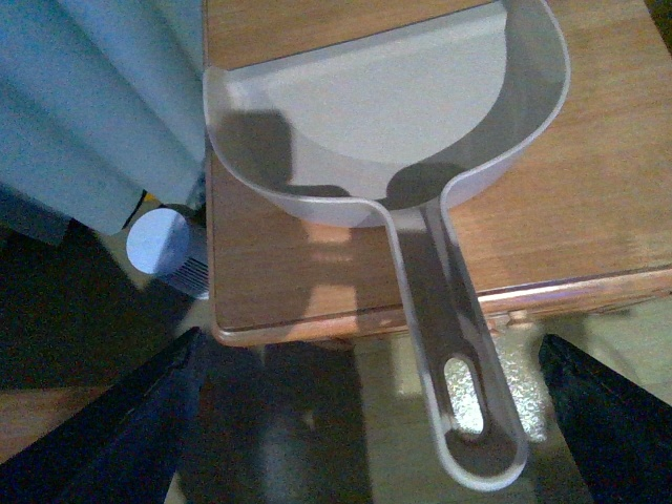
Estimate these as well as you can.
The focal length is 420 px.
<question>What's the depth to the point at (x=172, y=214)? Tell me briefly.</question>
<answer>Measured from the camera, the point at (x=172, y=214) is 0.675m away.</answer>
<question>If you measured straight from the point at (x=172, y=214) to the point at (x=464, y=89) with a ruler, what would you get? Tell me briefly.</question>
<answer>Straight-line distance, the point at (x=172, y=214) to the point at (x=464, y=89): 0.522m.</answer>
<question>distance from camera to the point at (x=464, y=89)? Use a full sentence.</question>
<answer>The picture puts the point at (x=464, y=89) at a depth of 0.294m.</answer>
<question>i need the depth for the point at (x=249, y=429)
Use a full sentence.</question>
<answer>As far as I can tell, the point at (x=249, y=429) is 0.745m from the camera.</answer>
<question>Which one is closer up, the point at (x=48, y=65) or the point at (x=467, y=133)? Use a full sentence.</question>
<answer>Weighing the point at (x=48, y=65) against the point at (x=467, y=133) for camera distance, the nearer is the point at (x=467, y=133).</answer>
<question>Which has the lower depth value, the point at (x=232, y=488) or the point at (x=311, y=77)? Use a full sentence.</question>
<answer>Between the point at (x=311, y=77) and the point at (x=232, y=488), the nearer to the camera turns out to be the point at (x=311, y=77).</answer>
